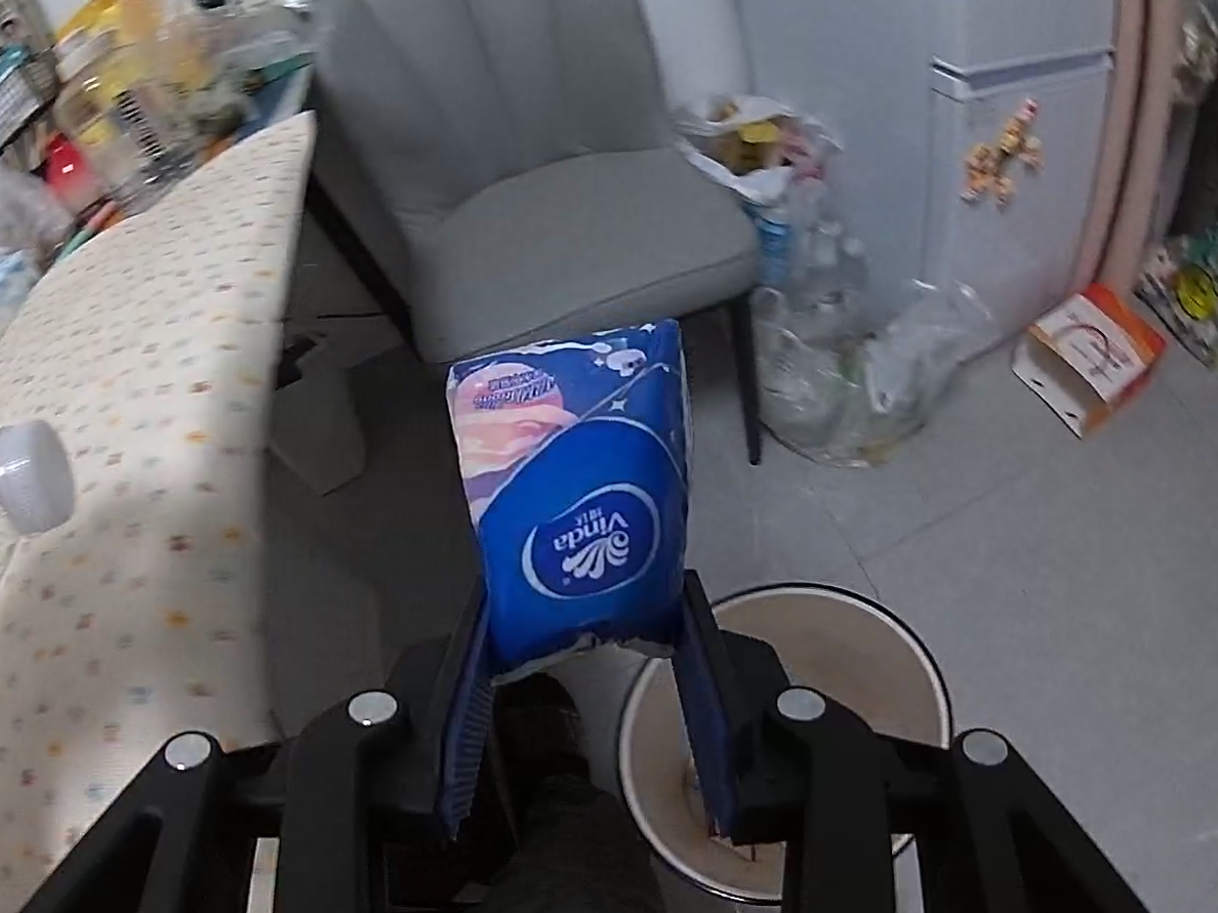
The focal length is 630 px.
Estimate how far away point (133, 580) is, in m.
0.19
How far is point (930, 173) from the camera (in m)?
0.74
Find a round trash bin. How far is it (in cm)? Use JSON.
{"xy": [839, 644], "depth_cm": 47.1}
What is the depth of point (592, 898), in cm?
30.2
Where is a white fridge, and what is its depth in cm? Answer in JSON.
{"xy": [925, 24], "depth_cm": 58.7}
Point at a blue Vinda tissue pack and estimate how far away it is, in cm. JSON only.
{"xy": [571, 434], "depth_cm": 12.0}
